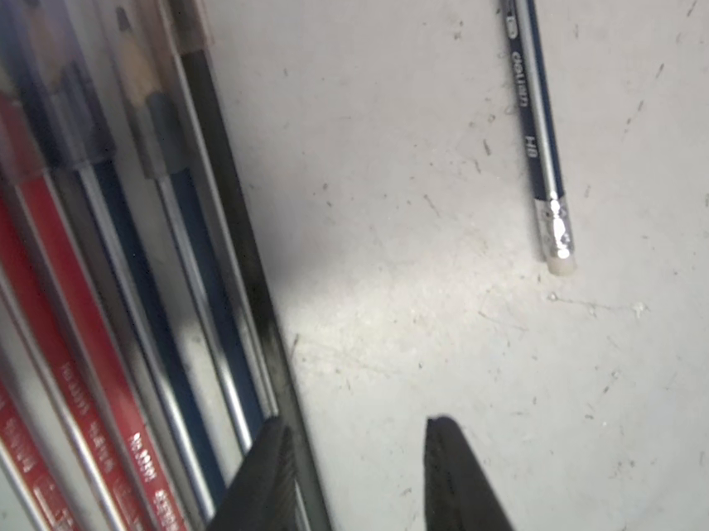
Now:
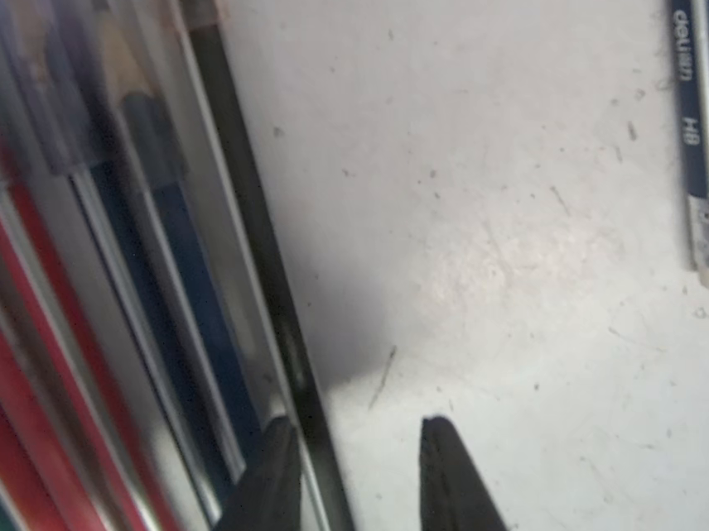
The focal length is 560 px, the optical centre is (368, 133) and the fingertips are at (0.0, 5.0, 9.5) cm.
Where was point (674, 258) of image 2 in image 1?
[528, 251]
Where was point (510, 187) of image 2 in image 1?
[390, 195]
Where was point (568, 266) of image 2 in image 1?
[442, 260]
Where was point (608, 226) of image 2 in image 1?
[472, 226]
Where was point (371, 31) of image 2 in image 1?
[269, 69]
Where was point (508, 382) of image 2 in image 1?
[396, 362]
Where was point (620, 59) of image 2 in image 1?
[474, 90]
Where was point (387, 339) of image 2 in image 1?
[291, 328]
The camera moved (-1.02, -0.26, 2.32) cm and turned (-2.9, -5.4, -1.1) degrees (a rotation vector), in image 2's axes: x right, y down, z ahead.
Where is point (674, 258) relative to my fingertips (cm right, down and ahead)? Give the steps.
In image 1: (528, 251)
Lens distortion: small
Corrected for the turn = (528, 251) rotated by (2.9, 5.4, 1.1) degrees = (583, 229)
Parallax in x = 583 − 674 = -91 px
Pixels from centre = 583 − 368 = 215 px
Depth = (focal length × move right − pixels from centre × move ahead) ÷ parallax = (560 × (-1.02) − 215 × 2.32) ÷ (-91) = (-571.2 − 498.8) ÷ (-91) = -1070 ÷ (-91) = 11.8 cm
Right of the camera = (x − centre x) × depth ÷ focal length = (674 − 368) × 11.8 ÷ 560 = 6.4 cm
Down from the camera = (y − centre y) × depth ÷ focal length = (258 − 133) × 11.8 ÷ 560 = 2.6 cm
Offset = (right, down, depth) − fingertips = (6.4, 2.6, 11.8) − (0.0, 5.0, 9.5) = (6.4, -2.4, 2.3) cm
Between the fingers? no
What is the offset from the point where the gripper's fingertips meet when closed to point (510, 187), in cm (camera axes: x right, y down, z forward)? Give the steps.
In image 1: (390, 195)
Lens distortion: small
Corrected for the turn = (390, 195) rotated by (2.9, 5.4, 1.1) degrees = (442, 168)
Parallax in x = 442 − 510 = -68 px
Pixels from centre = 442 − 368 = 74 px
Depth = (focal length × move right − pixels from centre × move ahead) ÷ parallax = (560 × (-1.02) − 74 × 2.32) ÷ (-68) = (-571.2 − 171.68) ÷ (-68) = -742.88 ÷ (-68) = 10.9 cm
Right of the camera = (x − centre x) × depth ÷ focal length = (510 − 368) × 10.9 ÷ 560 = 2.8 cm
Down from the camera = (y − centre y) × depth ÷ focal length = (187 − 133) × 10.9 ÷ 560 = 1.1 cm
Offset = (right, down, depth) − fingertips = (2.8, 1.1, 10.9) − (0.0, 5.0, 9.5) = (2.8, -3.9, 1.4) cm
Between the fingers? no
